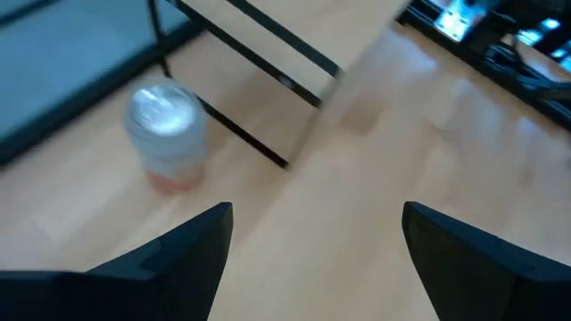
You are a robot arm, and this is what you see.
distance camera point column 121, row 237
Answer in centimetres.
That's 29 centimetres.

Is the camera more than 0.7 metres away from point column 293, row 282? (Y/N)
N.

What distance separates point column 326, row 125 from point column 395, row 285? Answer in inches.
roughly 9 inches

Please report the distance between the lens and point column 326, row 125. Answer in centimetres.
The camera is 41 centimetres from point column 326, row 125.

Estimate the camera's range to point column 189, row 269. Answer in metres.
Approximately 0.07 metres.

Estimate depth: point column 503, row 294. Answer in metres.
The depth is 0.06 metres.

